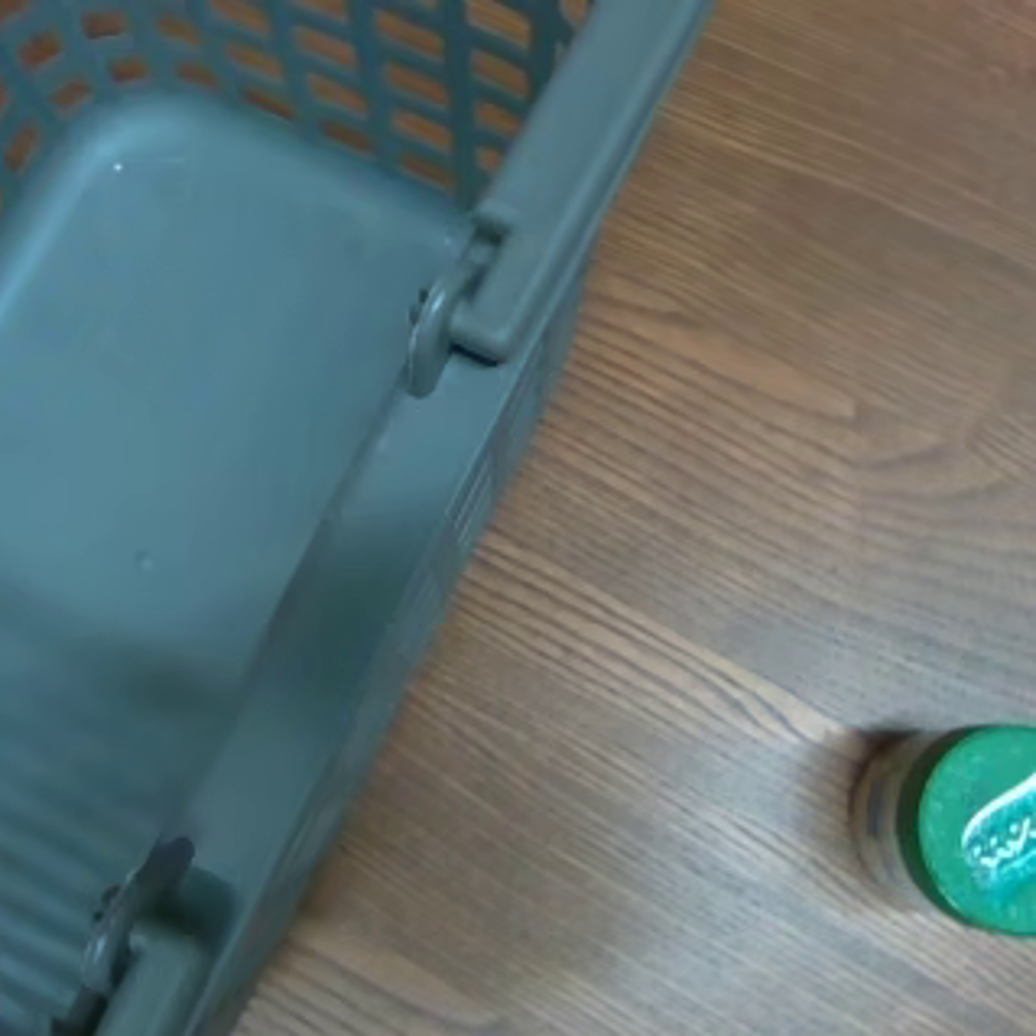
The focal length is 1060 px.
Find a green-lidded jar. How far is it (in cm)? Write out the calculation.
Location: (985, 800)
Edges: (990, 729), (990, 930)
Span in pixels = 930 - 729 = 201 px
Real span ≈ 6.1 cm
Depth = focal length × real span / span in pixels = 1060 × 6.1 / 201 = 32.2 cm
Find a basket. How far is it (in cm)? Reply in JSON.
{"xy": [47, 303], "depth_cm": 44.2}
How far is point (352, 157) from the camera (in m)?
0.438
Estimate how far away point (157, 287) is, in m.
0.443
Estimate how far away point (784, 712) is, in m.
0.417
